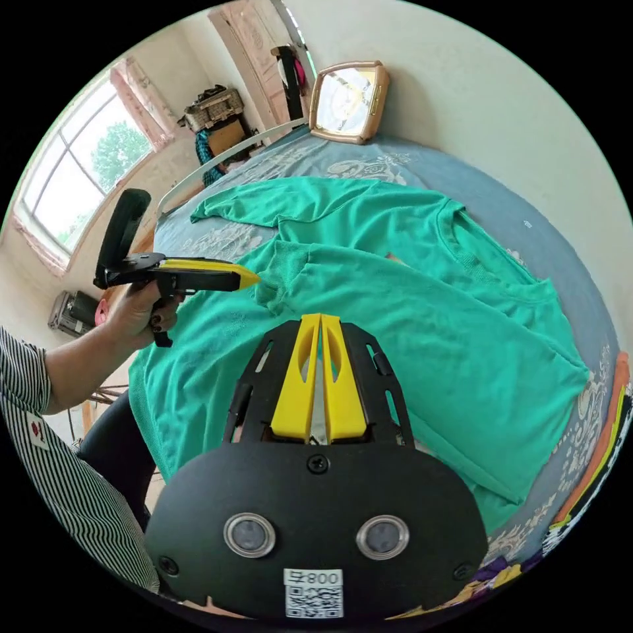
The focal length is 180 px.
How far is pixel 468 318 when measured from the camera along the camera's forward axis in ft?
0.598

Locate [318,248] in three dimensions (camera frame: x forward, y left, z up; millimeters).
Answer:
(252, 1, 104)

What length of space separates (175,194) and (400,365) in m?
0.990

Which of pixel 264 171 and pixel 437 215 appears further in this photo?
pixel 264 171

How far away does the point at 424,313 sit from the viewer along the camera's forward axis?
0.199 m

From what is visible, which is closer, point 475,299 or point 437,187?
point 475,299

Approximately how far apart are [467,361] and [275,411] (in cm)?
21.1

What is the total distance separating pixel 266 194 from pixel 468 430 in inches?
23.38

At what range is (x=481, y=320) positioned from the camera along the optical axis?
0.176 metres

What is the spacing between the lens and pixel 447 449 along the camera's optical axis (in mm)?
132

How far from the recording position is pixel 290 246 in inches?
10.67

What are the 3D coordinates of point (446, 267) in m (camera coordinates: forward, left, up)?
(0.215, -0.177, 0.075)

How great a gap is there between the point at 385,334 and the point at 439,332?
0.065 m

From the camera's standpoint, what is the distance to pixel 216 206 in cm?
40.6

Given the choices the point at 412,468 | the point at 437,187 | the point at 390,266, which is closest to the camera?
the point at 412,468

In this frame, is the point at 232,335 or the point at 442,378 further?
the point at 232,335

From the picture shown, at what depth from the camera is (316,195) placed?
1.105 ft

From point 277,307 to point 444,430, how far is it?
0.804 ft

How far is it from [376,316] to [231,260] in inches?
11.61

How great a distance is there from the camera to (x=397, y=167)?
1.123 ft

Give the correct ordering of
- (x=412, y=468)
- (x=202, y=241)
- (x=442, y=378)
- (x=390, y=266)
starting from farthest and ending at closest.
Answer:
(x=202, y=241) → (x=390, y=266) → (x=442, y=378) → (x=412, y=468)

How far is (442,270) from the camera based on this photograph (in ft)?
0.703

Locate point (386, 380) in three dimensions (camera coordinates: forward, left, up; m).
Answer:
(0.076, -0.030, -0.026)
